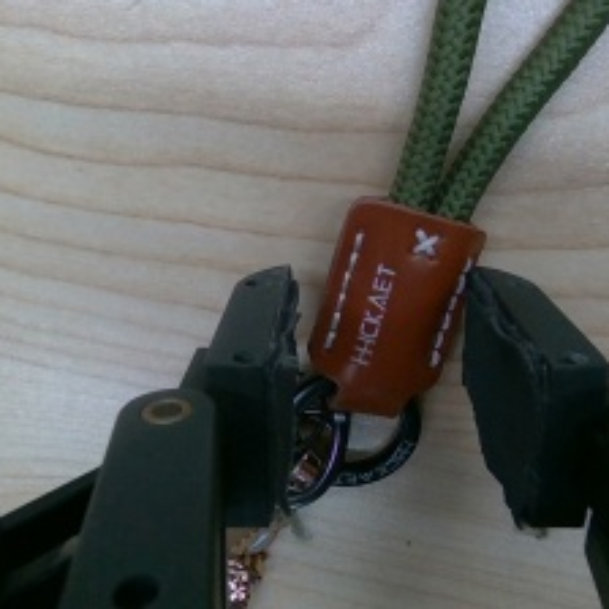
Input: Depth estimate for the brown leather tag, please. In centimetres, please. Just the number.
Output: 8.3
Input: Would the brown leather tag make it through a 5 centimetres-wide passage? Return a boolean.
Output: true
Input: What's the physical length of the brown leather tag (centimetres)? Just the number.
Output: 3.1
